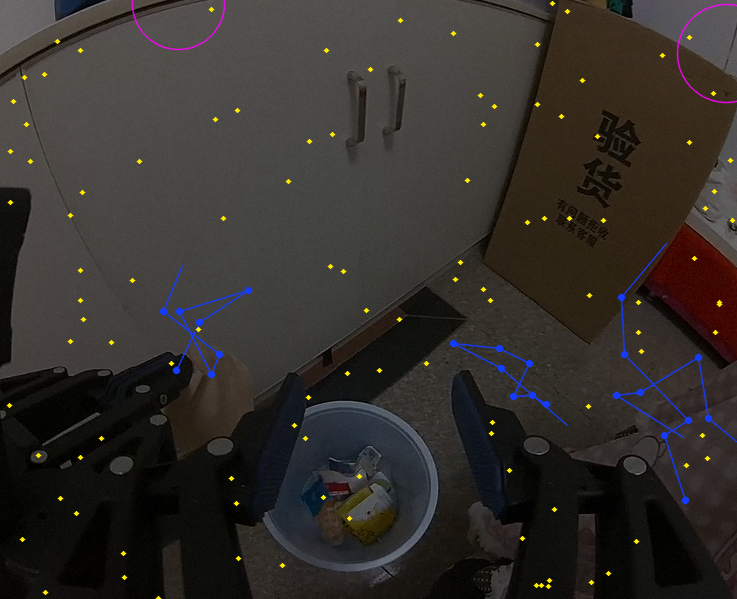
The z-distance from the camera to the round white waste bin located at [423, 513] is 397 mm.
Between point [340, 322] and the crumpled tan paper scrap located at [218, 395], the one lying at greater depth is point [340, 322].
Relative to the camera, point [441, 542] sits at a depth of 553 mm.
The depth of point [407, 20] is 338 mm.
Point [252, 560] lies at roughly 511 mm from the camera.
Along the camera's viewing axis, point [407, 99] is 441 mm out.
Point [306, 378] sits 754 mm from the camera.
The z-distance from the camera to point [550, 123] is 645 mm.
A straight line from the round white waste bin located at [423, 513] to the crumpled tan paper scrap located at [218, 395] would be 355 mm long.
